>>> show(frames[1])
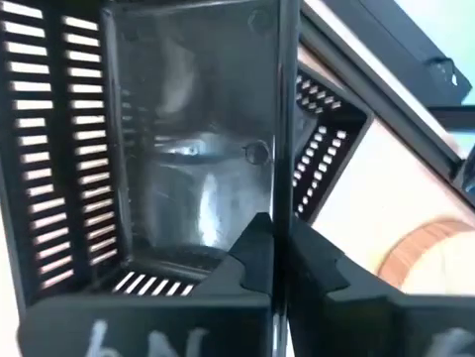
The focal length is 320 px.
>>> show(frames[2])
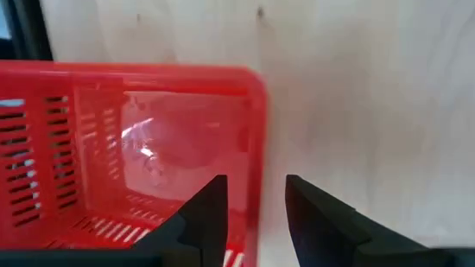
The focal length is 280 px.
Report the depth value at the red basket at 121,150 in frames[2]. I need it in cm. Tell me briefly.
I'd say 17.3 cm.
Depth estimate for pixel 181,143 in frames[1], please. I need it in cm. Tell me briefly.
Close to 16.4 cm.
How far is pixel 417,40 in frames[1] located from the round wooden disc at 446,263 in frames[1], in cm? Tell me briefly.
They're about 19.6 cm apart.
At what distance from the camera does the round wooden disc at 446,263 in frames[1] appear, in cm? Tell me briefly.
Around 28.6 cm.
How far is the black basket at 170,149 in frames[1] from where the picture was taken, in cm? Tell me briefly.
Roughly 16.6 cm.
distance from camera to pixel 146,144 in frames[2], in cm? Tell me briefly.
It's about 16.8 cm away.
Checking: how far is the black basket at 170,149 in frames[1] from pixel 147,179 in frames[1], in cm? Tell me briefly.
They're about 2.2 cm apart.
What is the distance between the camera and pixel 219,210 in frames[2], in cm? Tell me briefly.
Approximately 7.7 cm.
